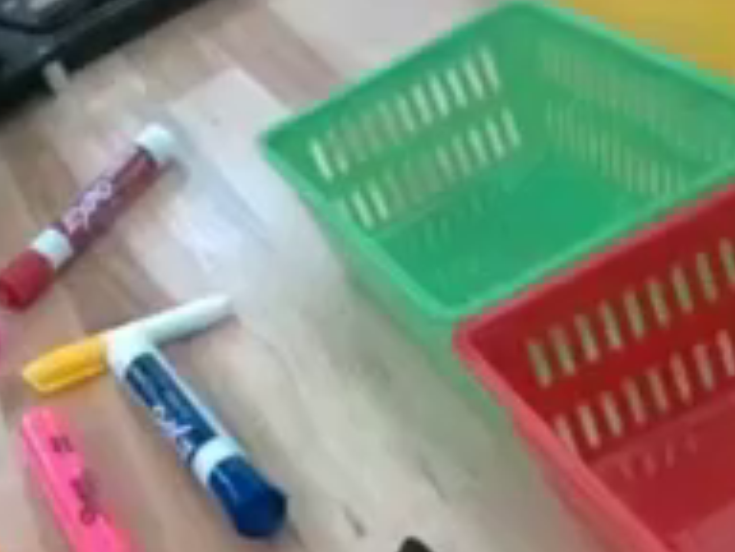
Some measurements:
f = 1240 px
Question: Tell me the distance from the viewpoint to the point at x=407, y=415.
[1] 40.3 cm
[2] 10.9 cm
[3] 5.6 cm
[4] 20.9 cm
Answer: 1

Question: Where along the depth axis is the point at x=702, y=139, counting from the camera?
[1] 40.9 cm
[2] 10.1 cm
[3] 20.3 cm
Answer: 1

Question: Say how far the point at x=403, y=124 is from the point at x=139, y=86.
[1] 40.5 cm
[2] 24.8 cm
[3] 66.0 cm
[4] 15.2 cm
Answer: 2

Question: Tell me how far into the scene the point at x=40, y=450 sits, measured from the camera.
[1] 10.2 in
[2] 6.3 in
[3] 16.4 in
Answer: 3

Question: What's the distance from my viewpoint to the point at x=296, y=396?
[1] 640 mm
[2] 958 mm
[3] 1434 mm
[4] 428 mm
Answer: 4

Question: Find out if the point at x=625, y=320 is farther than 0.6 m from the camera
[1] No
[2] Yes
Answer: 1

